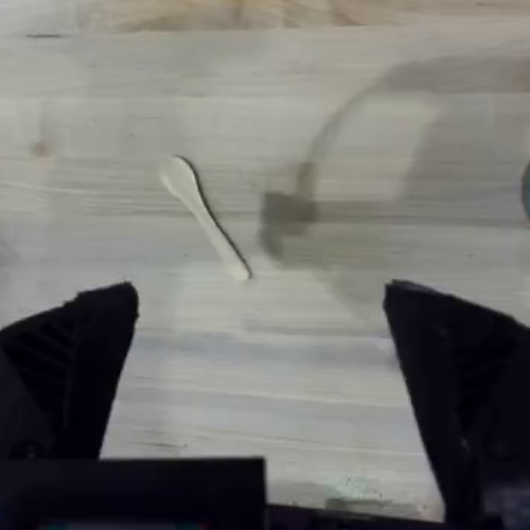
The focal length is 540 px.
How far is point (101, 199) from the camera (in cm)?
43.1
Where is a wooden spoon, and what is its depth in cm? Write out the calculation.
Pixel: (180, 178)
Opposite edges: (168, 161), (247, 279)
Size in pixels = √((247 − 168)² + (279 − 161)²) = 142 px
True size ≈ 10.9 cm
Distance from the camera = focal length × true size ÷ size in pixels = 540 × 10.9 ÷ 142 = 41.5 cm
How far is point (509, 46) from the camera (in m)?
0.36
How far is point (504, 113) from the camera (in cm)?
37.1
